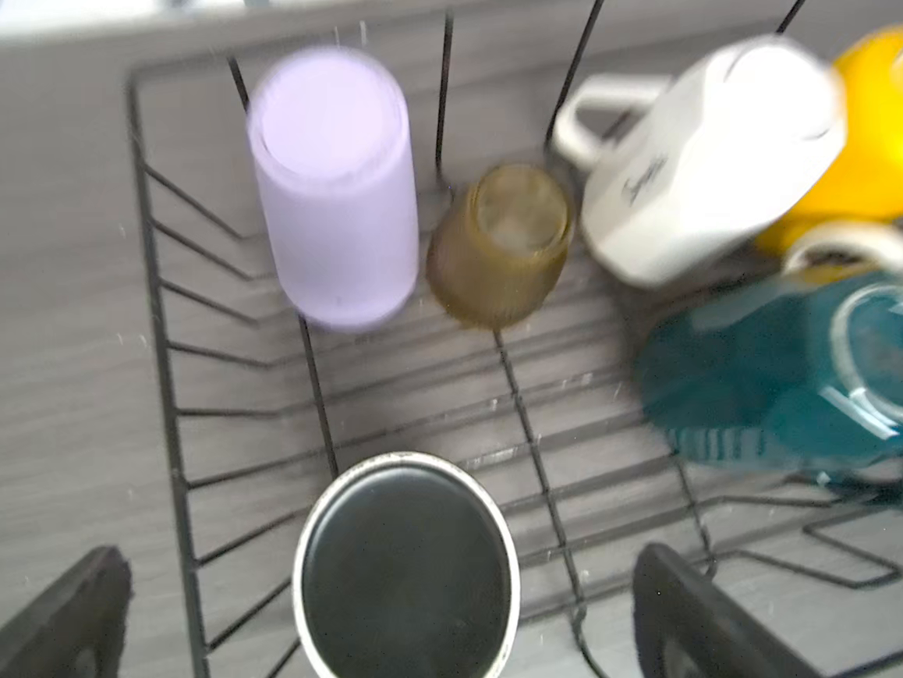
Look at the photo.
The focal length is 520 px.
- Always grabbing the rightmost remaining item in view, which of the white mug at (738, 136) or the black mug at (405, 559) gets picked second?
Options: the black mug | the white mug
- the black mug
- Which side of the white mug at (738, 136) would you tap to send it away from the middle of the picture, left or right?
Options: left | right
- left
